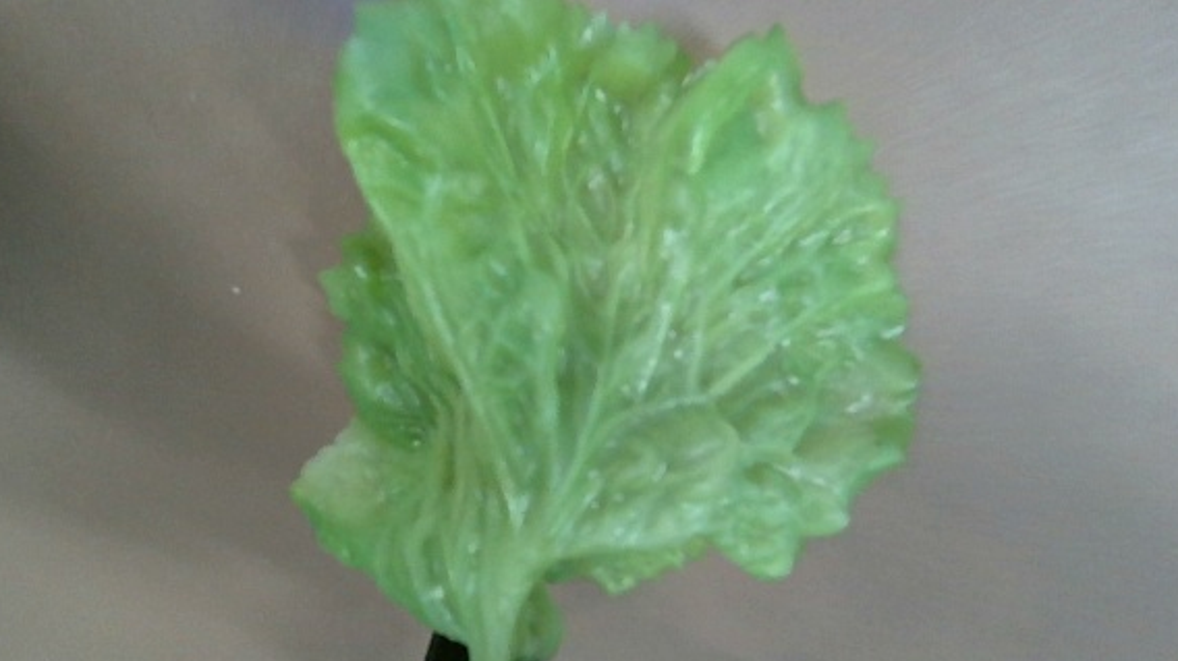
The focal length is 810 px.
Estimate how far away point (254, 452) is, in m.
0.17
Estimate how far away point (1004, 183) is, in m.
0.13
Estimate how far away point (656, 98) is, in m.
0.13
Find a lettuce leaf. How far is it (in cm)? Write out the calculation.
Pixel: (604, 365)
Opposite edges: (347, 384), (906, 443)
Span in the image = √((906 - 347)² + (443 - 384)²) = 562 px
Actual span ≈ 9.9 cm
Distance from the camera = focal length · actual span / span in the image = 810 · 9.9 / 562 = 14.3 cm
